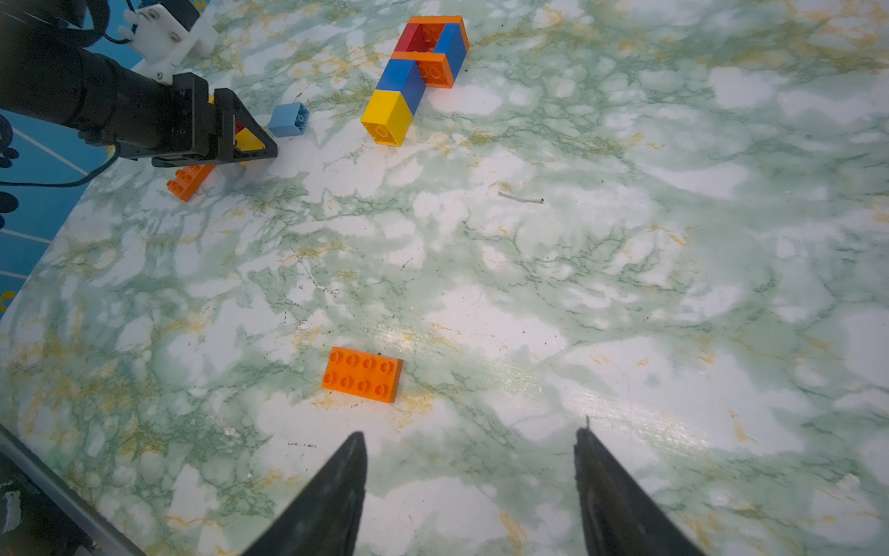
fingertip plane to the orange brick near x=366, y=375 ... 5 inches
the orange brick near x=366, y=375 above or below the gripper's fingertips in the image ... above
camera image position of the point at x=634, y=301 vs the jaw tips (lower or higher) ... higher
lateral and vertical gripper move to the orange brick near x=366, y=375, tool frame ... left: 3 inches and down: 4 inches
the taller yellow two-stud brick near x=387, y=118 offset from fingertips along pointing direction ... 11 inches
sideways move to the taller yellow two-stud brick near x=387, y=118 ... left: 3 inches
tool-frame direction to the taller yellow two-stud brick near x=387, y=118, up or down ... up
